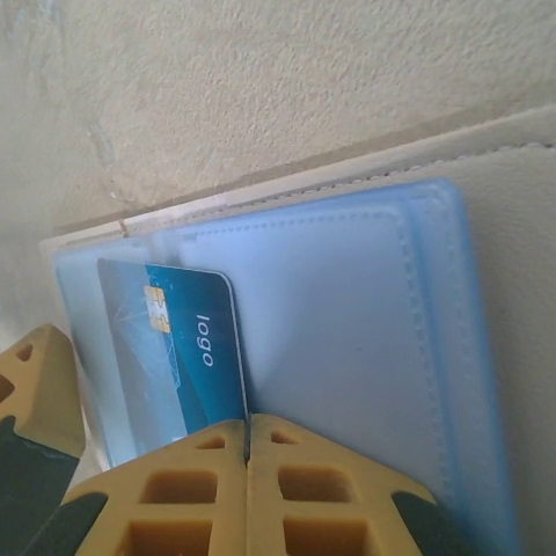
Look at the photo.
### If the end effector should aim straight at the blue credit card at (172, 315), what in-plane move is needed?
Go 1.9 cm to the left and 1.5 cm up.

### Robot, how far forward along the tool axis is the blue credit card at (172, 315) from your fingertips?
About 2.4 cm, forward only.

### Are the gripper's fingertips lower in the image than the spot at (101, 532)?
No.

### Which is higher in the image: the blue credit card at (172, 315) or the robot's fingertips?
In the image, the blue credit card at (172, 315) appears higher than the robot's fingertips.

